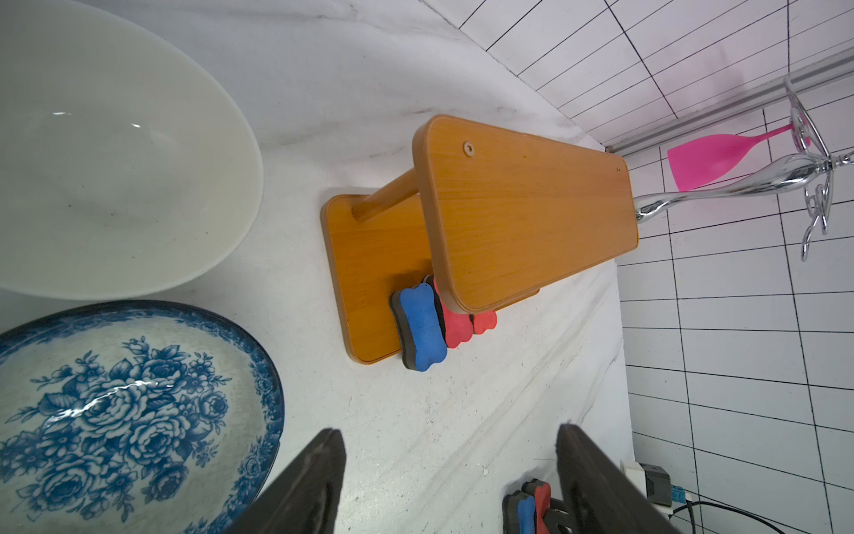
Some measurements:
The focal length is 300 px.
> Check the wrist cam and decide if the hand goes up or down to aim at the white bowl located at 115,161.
up
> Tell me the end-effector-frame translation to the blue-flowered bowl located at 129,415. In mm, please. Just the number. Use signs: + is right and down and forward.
[-163, 47, 45]
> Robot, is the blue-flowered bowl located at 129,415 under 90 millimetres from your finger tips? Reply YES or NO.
NO
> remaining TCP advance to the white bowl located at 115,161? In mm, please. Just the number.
114
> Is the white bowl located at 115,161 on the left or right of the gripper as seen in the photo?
left
